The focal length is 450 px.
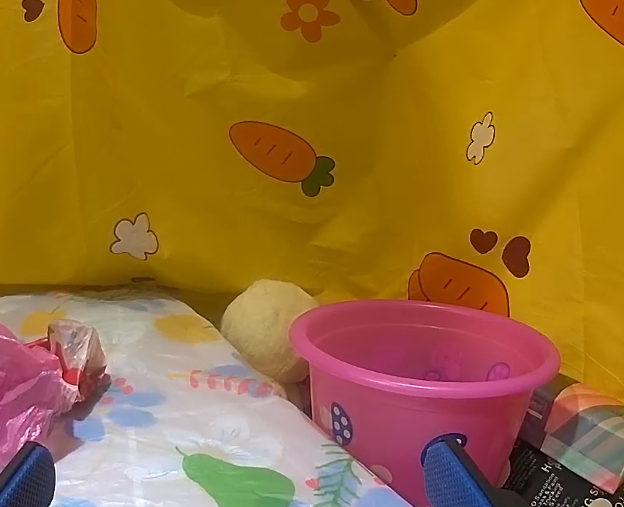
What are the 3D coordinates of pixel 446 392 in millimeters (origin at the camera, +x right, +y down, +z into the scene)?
(87, 84, 266)

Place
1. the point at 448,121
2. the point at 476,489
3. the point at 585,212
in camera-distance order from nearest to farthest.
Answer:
the point at 476,489, the point at 585,212, the point at 448,121

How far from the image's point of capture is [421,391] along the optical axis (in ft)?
0.883

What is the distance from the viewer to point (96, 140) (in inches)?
18.82

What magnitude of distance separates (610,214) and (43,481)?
0.538 meters

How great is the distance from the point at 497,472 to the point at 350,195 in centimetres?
48.8

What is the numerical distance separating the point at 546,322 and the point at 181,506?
46.5cm

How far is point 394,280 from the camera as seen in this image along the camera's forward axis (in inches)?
27.36

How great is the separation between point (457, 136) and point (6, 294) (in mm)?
660

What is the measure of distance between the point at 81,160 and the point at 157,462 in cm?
36.2

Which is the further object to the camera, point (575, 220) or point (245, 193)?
point (245, 193)

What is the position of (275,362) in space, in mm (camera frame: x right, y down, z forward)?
(-45, 135, 549)

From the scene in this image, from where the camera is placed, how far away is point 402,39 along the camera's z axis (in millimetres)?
640

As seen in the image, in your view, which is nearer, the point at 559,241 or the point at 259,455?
the point at 259,455

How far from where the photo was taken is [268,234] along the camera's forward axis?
2.295ft

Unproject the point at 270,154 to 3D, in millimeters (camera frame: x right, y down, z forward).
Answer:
(-59, -150, 670)

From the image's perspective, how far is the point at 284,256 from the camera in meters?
0.716

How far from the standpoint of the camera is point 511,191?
518 mm

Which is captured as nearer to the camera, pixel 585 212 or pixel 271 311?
pixel 585 212

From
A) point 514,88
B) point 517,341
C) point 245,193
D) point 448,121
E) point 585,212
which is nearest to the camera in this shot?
point 517,341

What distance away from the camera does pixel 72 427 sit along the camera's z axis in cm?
30.7

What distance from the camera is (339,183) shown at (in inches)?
28.09

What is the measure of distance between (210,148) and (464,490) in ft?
2.022
